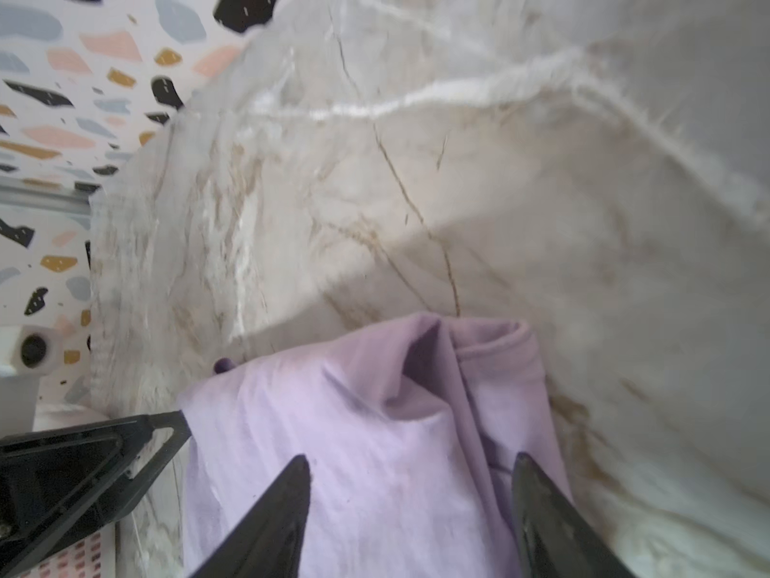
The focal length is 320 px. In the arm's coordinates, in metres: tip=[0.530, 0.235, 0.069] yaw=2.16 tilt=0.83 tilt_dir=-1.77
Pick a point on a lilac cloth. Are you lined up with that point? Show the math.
Lilac cloth: pixel (429, 512)
Going straight down, the gripper lands at: (427, 458)
Offset right in the picture ≈ -0.002 m
Offset up in the picture ≈ -0.018 m
Picture right, in the arm's axes = (cos(yaw), sin(yaw)) = (cos(2.16), sin(2.16)) = (-0.556, 0.831)
Picture up, in the arm's axes = (-sin(yaw), cos(yaw)) = (-0.831, -0.556)
Move = offset right × picture right + offset up × picture up = -0.002 × (-0.556, 0.831) + (-0.018) × (-0.831, -0.556) = (0.016, 0.008) m
Target = tip + move = (0.530, 0.235) + (0.016, 0.008) = (0.546, 0.243) m
Distance to move = √(0.016² + 0.008²) = 0.018 m
Lined up (within 0.02 m)? 0.018 < 0.02, so yes
